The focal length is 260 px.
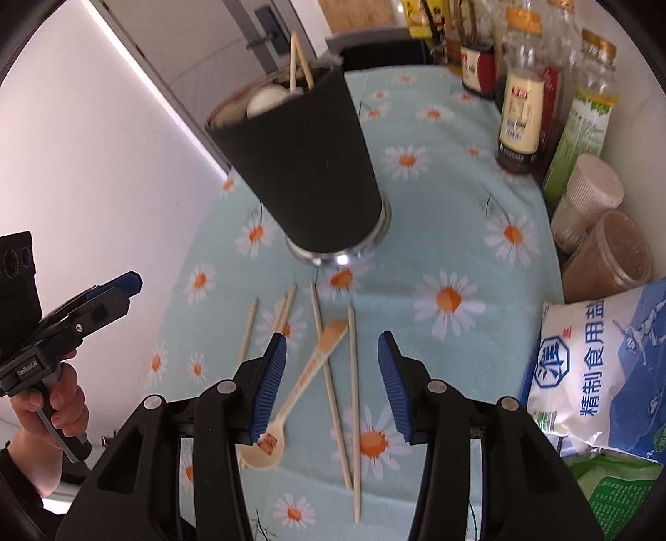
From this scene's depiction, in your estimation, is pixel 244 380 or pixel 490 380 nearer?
pixel 244 380

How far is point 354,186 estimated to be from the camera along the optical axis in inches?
7.42

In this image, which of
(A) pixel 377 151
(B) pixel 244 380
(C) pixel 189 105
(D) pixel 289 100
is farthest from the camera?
(C) pixel 189 105

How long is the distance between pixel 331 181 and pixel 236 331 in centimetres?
18.0

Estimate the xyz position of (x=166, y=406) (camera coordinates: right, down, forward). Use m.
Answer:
(-0.053, 0.042, 0.062)

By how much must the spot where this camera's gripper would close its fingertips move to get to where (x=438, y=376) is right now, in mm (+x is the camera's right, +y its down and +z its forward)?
(83, 41, 44)

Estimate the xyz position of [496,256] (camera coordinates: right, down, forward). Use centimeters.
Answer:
(15.2, -1.8, 19.7)

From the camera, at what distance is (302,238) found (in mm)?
231

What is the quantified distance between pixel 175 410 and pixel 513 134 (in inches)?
13.18

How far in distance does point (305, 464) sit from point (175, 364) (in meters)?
0.199

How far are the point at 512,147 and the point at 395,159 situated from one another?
0.488 feet

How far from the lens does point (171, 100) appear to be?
1.012m

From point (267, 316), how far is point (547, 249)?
287 mm

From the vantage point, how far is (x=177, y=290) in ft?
1.036

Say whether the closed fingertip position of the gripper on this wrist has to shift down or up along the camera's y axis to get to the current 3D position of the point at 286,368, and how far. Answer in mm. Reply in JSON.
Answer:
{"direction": "down", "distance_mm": 46}

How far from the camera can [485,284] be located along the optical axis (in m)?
0.191

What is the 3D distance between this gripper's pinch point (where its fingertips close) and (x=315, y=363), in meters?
0.081

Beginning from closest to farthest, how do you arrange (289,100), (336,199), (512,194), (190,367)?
(289,100) → (336,199) → (512,194) → (190,367)

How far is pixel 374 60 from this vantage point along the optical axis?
2.295 ft

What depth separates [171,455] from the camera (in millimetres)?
50

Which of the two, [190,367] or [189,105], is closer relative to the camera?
[190,367]

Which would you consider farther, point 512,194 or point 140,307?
point 140,307

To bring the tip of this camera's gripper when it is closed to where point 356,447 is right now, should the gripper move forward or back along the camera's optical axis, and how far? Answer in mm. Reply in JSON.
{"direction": "forward", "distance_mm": 38}

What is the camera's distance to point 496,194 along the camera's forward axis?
223mm

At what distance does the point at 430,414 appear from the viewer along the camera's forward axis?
6.6 cm

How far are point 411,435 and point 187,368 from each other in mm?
277

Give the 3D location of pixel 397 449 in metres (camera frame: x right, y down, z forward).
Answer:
(0.051, 0.132, 0.158)
